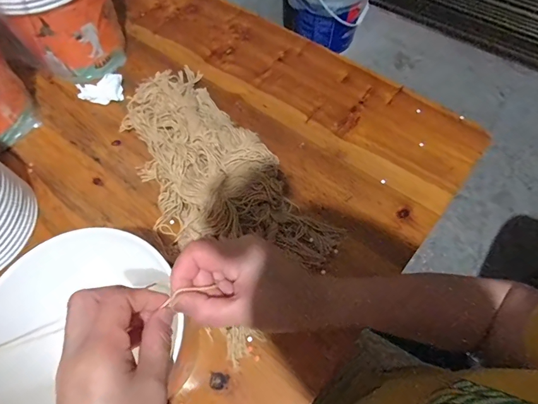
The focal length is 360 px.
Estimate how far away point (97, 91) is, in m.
0.556
